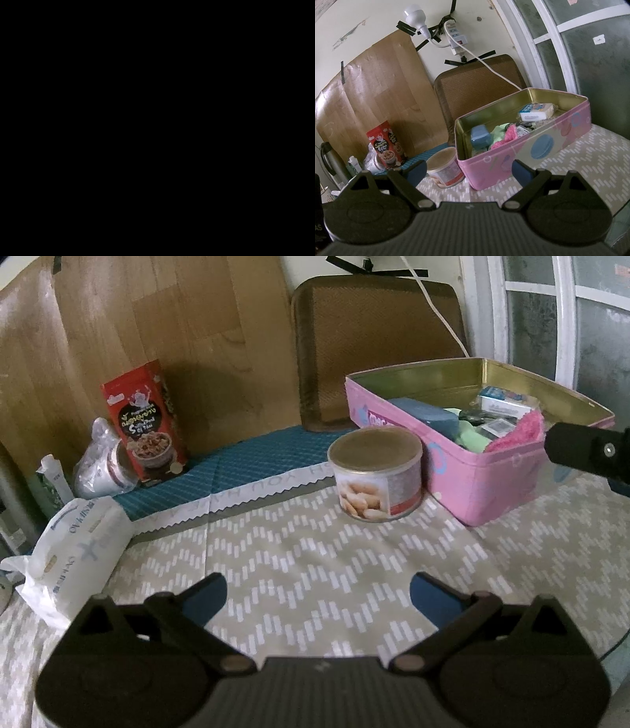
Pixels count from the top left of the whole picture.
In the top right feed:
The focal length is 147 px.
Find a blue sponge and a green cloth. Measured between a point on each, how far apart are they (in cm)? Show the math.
Blue sponge: pixel (480, 137), depth ≈ 34.1 cm
Green cloth: pixel (500, 131), depth ≈ 38.9 cm
Difference in the image plane ≈ 5.9 cm
Depth difference = 38.9 − 34.1 = 4.8 cm
Distance = √(difference in the image plane² + depth difference²) = √(5.9² + 4.8²) = 7.6 cm
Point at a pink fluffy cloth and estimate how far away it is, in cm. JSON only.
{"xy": [509, 136], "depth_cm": 24.8}
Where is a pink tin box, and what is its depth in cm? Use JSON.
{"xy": [522, 155], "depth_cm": 23.1}
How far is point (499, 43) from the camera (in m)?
0.558
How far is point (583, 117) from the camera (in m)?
0.228
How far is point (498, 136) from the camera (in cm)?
35.2
